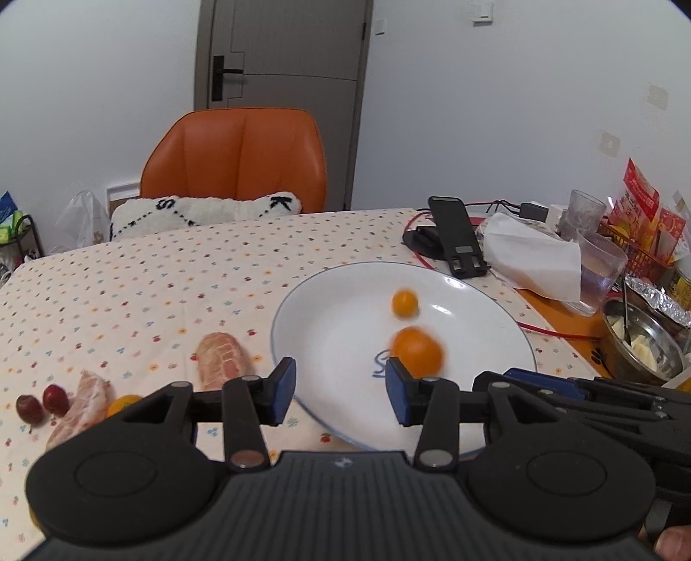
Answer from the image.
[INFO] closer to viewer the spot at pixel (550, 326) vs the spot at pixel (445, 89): The spot at pixel (550, 326)
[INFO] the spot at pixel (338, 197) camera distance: 1840 millimeters
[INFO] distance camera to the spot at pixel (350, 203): 1876 millimeters
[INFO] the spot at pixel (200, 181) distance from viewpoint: 708 millimeters
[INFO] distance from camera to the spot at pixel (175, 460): 53 millimeters
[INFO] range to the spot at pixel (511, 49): 683 millimeters
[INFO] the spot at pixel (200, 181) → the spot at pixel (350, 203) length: 1258 millimeters
